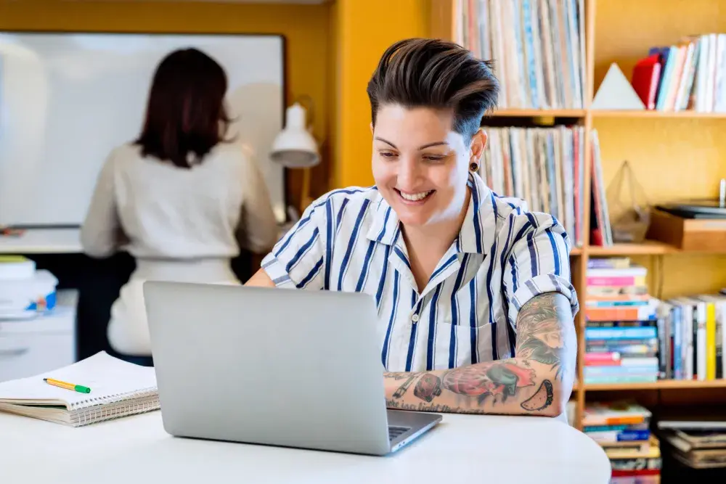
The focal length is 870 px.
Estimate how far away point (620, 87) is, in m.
2.773
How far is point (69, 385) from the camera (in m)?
1.395
